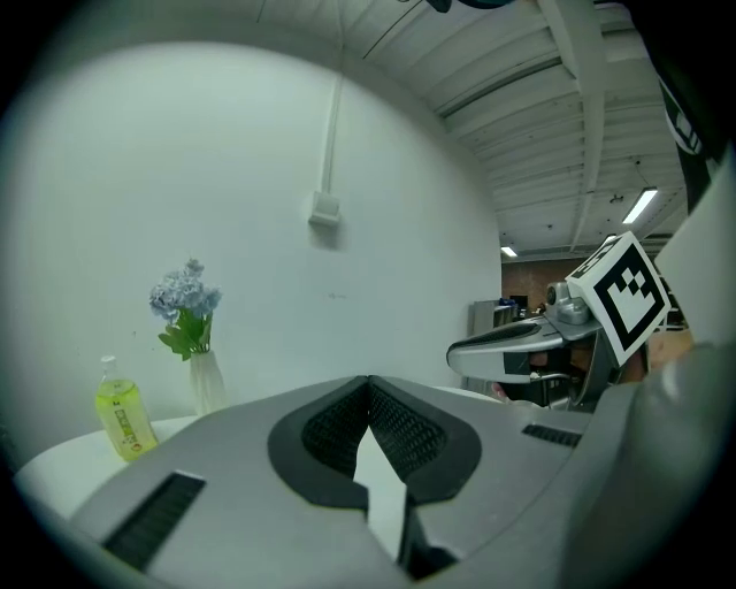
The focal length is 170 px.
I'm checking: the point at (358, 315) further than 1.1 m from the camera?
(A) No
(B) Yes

A

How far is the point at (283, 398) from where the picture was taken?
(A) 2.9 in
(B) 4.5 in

A

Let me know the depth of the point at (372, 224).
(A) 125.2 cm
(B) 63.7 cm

B

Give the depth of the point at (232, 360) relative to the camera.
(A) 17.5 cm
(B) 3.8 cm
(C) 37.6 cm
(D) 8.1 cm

C

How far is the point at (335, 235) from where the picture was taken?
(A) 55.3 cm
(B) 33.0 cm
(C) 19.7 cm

A

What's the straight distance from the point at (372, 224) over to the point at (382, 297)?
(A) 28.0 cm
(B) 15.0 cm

A

